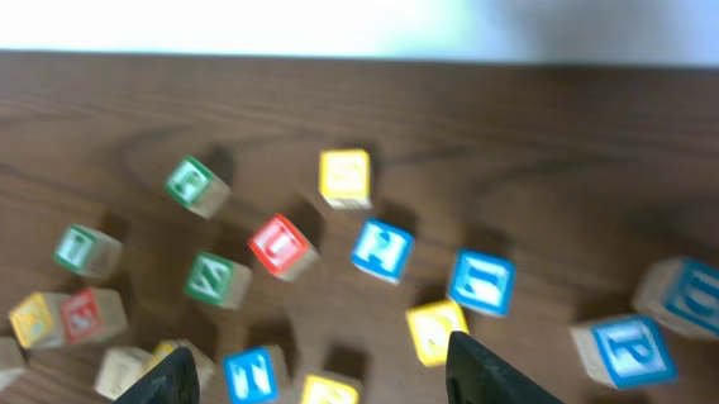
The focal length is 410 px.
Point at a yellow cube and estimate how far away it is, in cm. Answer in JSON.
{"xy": [436, 318], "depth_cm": 23.5}
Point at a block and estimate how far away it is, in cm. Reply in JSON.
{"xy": [619, 342], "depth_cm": 21.2}
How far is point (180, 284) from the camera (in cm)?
31.2
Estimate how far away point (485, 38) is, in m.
0.274
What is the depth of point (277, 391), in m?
0.249
